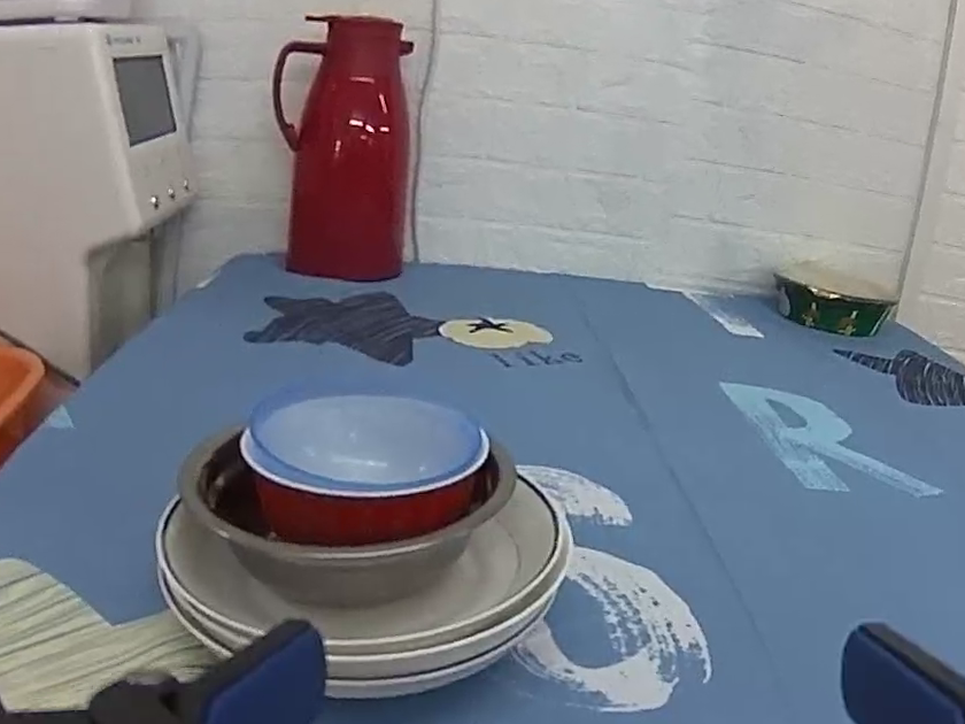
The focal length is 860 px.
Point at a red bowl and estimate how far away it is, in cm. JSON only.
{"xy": [313, 518], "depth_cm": 32.3}
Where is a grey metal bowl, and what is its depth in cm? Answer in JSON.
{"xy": [216, 482], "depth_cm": 34.8}
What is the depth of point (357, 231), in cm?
91.4
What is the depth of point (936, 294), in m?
1.182
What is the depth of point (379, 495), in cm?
32.0
